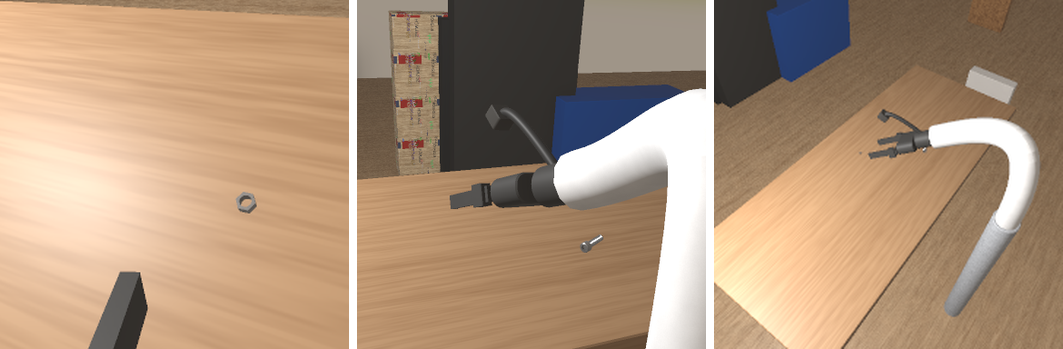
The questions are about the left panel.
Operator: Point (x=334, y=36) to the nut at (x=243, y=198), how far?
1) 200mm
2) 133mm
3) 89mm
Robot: 2
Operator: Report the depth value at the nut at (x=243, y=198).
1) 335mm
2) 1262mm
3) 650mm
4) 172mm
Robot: 4
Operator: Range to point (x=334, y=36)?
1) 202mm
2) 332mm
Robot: 1
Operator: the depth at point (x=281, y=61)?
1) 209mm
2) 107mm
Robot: 1
